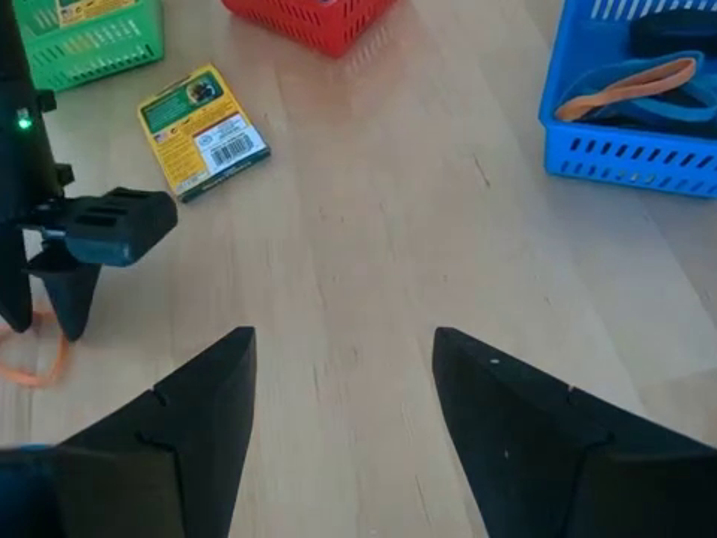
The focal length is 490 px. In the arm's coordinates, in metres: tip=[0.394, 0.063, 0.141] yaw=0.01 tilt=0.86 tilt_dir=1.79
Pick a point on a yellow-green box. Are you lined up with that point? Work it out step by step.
Yellow-green box: pixel (200, 127)
Where the gripper would land, going straight down: (399, 440)
Offset right in the image ≈ -0.125 m
Offset up in the image ≈ 0.218 m
Image right, in the arm's axes = (cos(yaw), sin(yaw)) = (cos(0.01), sin(0.01)) = (1.000, 0.010)
Image up, in the arm's axes = (-sin(yaw), cos(yaw)) = (-0.010, 1.000)
Move = offset right × image right + offset up × image up = -0.125 × (1.000, 0.010) + 0.218 × (-0.010, 1.000) = (-0.127, 0.217) m
Goal = tip + move = (0.394, 0.063) + (-0.127, 0.217) = (0.267, 0.280) m
Length of the move = √((-0.127)² + 0.217²) = 0.251 m
Lined up (within 0.02 m)? 0.251 ≥ 0.02, so no
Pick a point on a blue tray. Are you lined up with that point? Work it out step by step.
Blue tray: pixel (666, 90)
Where the gripper would land, going straight down: (399, 440)
Offset right in the image ≈ 0.163 m
Offset up in the image ≈ 0.176 m
Image right, in the arm's axes = (cos(yaw), sin(yaw)) = (cos(0.01), sin(0.01)) = (1.000, 0.010)
Image up, in the arm's axes = (-sin(yaw), cos(yaw)) = (-0.010, 1.000)
Move = offset right × image right + offset up × image up = 0.163 × (1.000, 0.010) + 0.176 × (-0.010, 1.000) = (0.161, 0.178) m
Goal = tip + move = (0.394, 0.063) + (0.161, 0.178) = (0.555, 0.241) m
Length of the move = √(0.161² + 0.178²) = 0.240 m
Lined up (within 0.02 m)? 0.240 ≥ 0.02, so no
